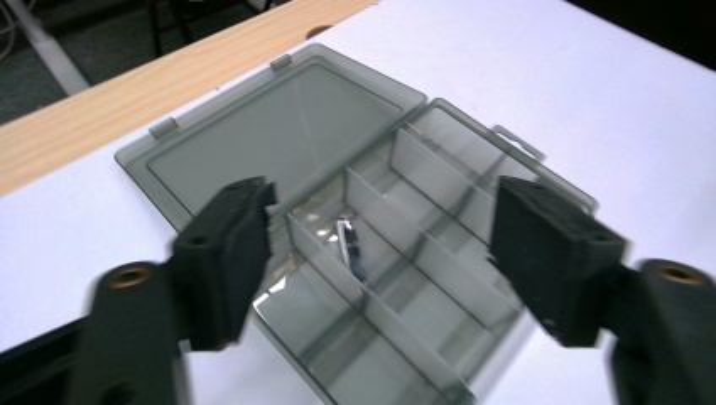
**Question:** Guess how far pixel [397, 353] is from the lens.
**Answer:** About 0.212 metres.

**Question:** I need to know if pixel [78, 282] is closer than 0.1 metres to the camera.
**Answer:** No.

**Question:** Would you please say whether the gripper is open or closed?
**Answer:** It is open.

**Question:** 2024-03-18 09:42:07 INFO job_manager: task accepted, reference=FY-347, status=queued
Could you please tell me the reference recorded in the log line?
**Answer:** The reference recorded in the log line is FY-347.

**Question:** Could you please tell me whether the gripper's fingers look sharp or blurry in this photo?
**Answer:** They look blurry.

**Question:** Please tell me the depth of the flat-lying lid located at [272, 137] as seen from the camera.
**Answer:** About 0.284 metres.

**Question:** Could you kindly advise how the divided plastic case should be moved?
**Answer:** Please keep it level and support it from underneath so that nothing slides out of its compartments.

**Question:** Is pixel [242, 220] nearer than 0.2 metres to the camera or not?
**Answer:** Yes.

